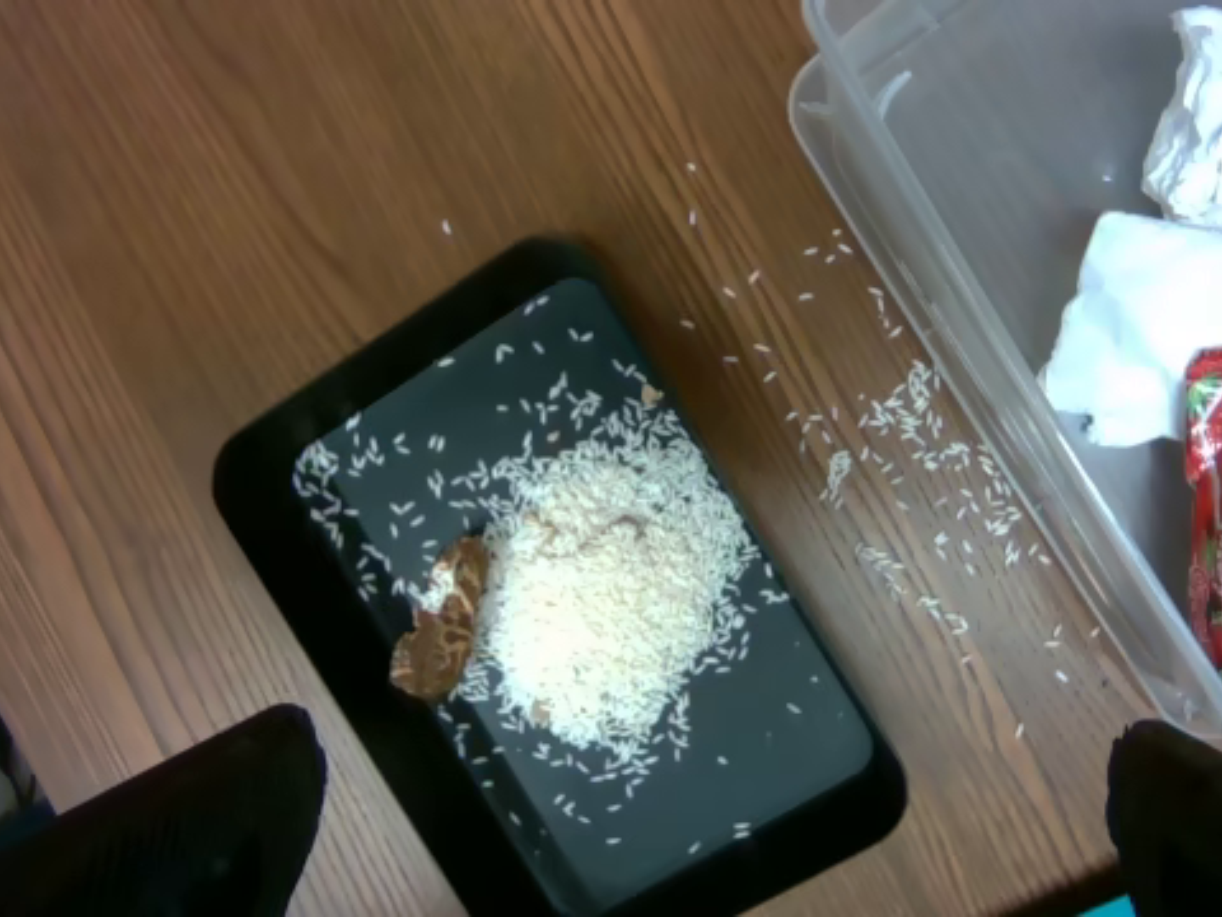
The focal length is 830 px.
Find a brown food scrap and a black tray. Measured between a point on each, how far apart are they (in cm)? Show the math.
Brown food scrap: pixel (439, 645), depth ≈ 34.8 cm
Black tray: pixel (805, 780), depth ≈ 36.0 cm
Offset across the image ≈ 16.7 cm
Depth offset = 36.0 - 34.8 = 1.2 cm
Total distance = √(offset across the image² + depth offset²) = √(16.7² + 1.2²) = 16.7 cm
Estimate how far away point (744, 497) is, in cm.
35.4
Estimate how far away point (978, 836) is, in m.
0.356
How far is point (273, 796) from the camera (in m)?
0.085
